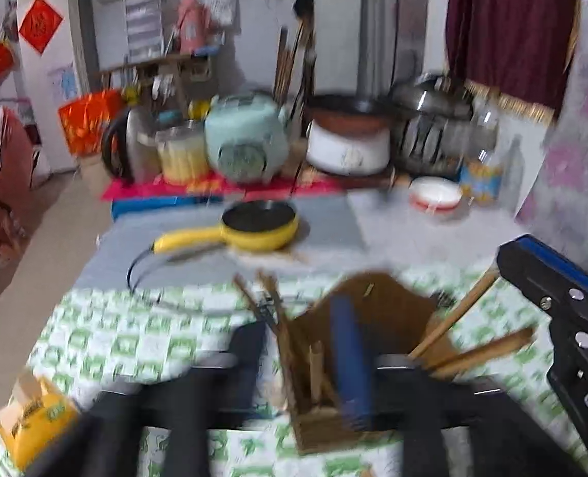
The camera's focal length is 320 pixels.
Q: I'd like the distance from the camera to the yellow pan near (x=262, y=226). Answer in cm.
A: 59.1 cm
Q: Quick one: point (x=386, y=58) or point (x=449, y=155), which is farther out from the camera?
A: point (x=386, y=58)
Q: How far is point (x=216, y=37) from where the picture was taken, in cm?
A: 179.2 cm
Q: Point (x=239, y=240) or point (x=408, y=136): which one is farther away from the camera?
A: point (x=408, y=136)
